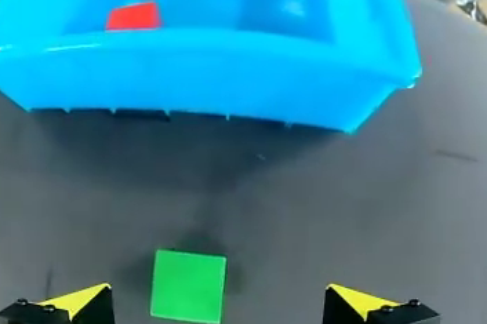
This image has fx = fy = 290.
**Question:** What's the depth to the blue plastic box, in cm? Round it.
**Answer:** 12 centimetres.

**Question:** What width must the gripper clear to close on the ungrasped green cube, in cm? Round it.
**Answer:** 3 centimetres.

